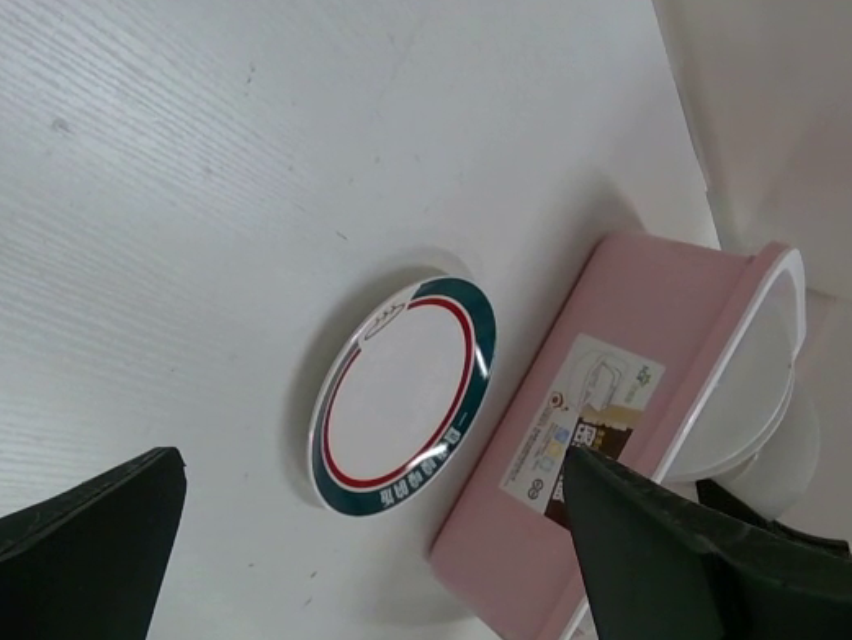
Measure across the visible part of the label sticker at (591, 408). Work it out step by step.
True size ≈ 14.9 cm
Edge pixels: (537, 511), (623, 350)
Size in the image = sqrt((623 - 537)^2 + (511 - 350)^2) = 183 px
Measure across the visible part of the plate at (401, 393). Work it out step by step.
True size ≈ 17.4 cm
Edge pixels: (338, 510), (466, 280)
Size in the image = sqrt((466 - 338)^2 + (510 - 280)^2) = 263 px
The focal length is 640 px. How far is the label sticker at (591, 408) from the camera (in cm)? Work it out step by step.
Distance = focal length * true size / size in the image = 640 * 14.9 / 183 = 52.1 cm
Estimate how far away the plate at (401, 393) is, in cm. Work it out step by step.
Distance = focal length * true size / size in the image = 640 * 17.4 / 263 = 42.3 cm
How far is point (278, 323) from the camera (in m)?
0.338
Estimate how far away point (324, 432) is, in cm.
39.3
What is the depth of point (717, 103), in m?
0.572
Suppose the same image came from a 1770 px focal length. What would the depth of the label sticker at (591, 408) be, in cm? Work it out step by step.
Distance = focal length * true size / size in the image = 1770 * 14.9 / 183 = 144.1 cm
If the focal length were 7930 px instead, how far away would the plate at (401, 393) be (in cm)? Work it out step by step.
Distance = focal length * true size / size in the image = 7930 * 17.4 / 263 = 524.6 cm
